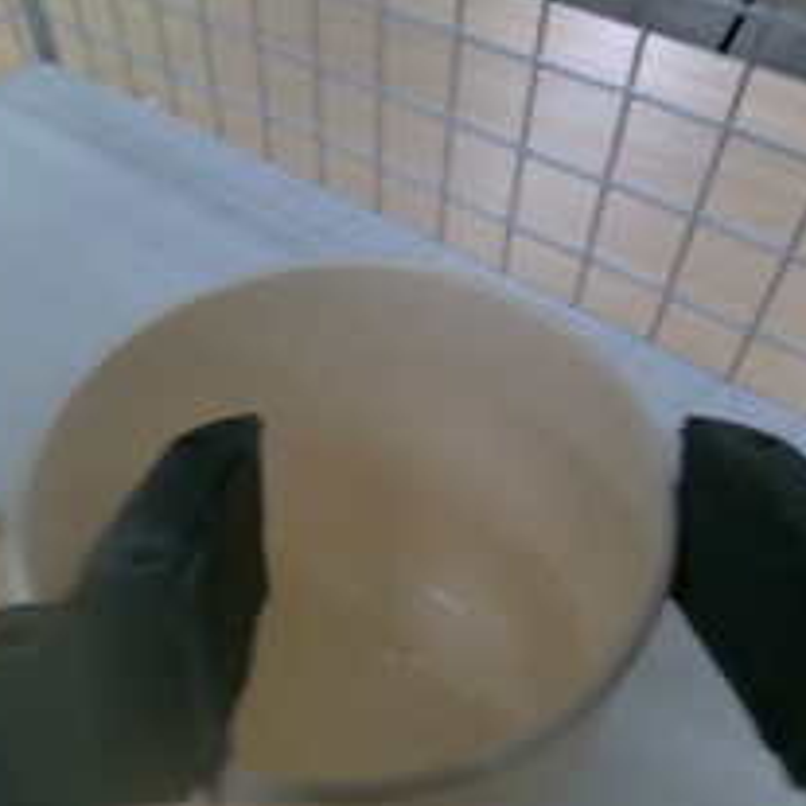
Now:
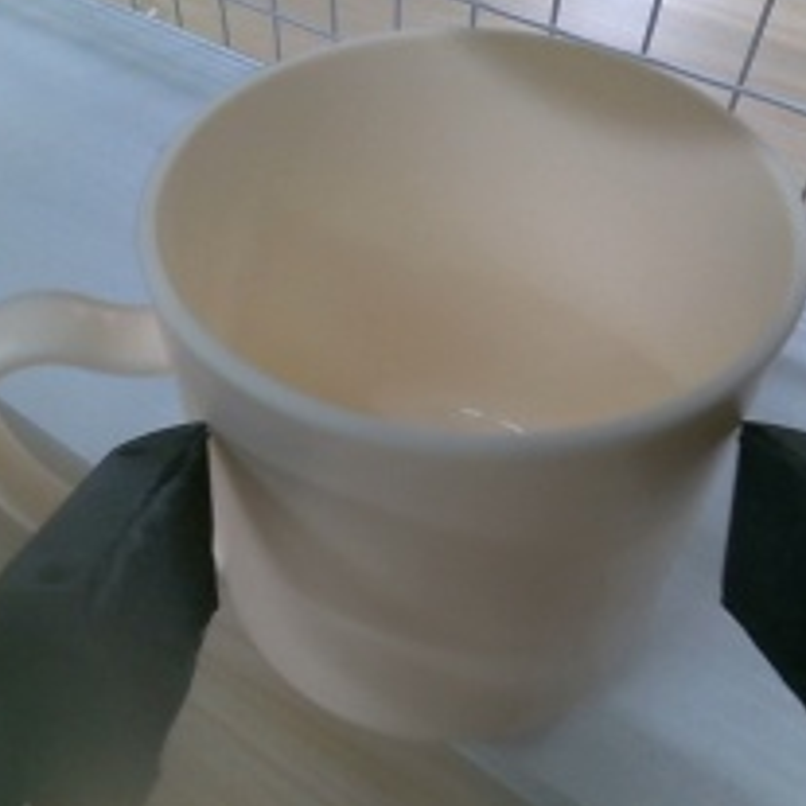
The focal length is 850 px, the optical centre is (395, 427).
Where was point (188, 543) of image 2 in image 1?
on the gripper
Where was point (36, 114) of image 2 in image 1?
[35, 206]
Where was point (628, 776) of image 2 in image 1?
out of view
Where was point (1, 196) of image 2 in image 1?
out of view
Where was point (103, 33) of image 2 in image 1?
[103, 123]
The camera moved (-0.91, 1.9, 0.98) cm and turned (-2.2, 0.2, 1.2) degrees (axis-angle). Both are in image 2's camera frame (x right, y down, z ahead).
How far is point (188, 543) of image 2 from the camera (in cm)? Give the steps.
Same point in image 1: it moves with the camera, so can't triangulate
Estimated depth ≈ 8.6 cm
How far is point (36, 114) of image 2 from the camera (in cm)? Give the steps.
Same point in image 1: (35, 206)
Lens distortion: small
Without the rotation = (35, 206) rotated by (2.2, -0.2, -1.2) degrees = (23, 178)
Disparity in y = 178 - 114 = 64 px
Pixels from centre = 178 - 427 = -249 px
Depth = (focal length * move down - pixels from centre * move ahead) / disparity = (850 * 1.9 - (-249) * 0.98) / 64 = (1615 - (-244.02)) / 64 = 1859.02 / 64 = 29.0 cm
